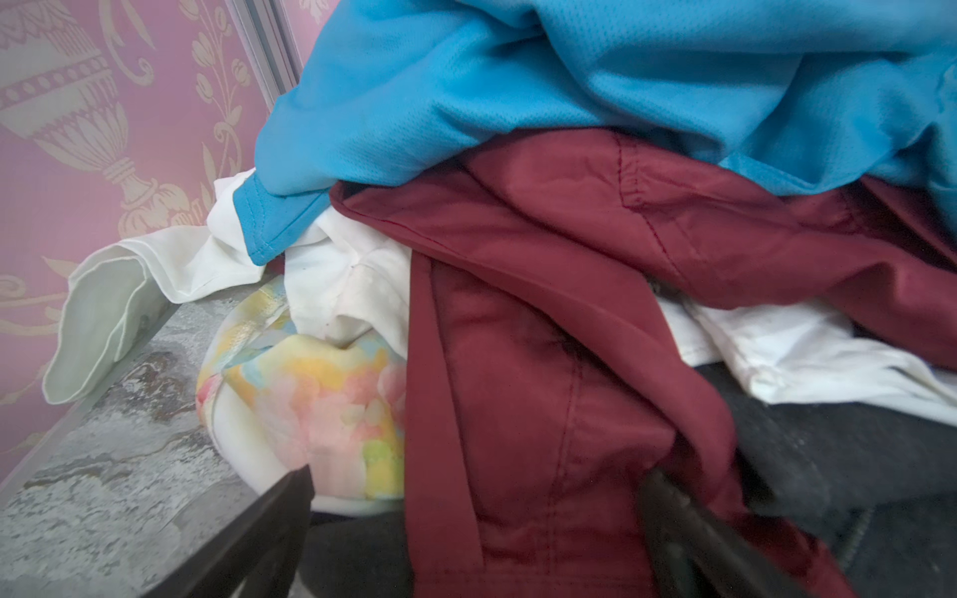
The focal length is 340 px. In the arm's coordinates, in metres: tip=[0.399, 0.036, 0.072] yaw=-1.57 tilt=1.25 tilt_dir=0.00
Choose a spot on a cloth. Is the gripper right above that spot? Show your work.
Cloth: at (805, 94)
Where the gripper would land: (472, 487)
Gap right in the image ≈ 0.130 m
Gap up in the image ≈ 0.112 m
Image right, in the arm's axes = (cos(yaw), sin(yaw)) = (cos(-1.57), sin(-1.57)) = (0.001, -1.000)
Image up, in the arm's axes = (-sin(yaw), cos(yaw)) = (1.000, 0.001)
Move = gap right * image right + gap up * image up = 0.130 * (0.001, -1.000) + 0.112 * (1.000, 0.001) = (0.112, -0.130) m
Target = tip + move = (0.399, 0.036) + (0.112, -0.130) = (0.511, -0.094) m
Length of the move = sqrt(0.112^2 + (-0.130)^2) = 0.172 m
Lined up (within 0.02 m)? 0.172 >= 0.02, so no
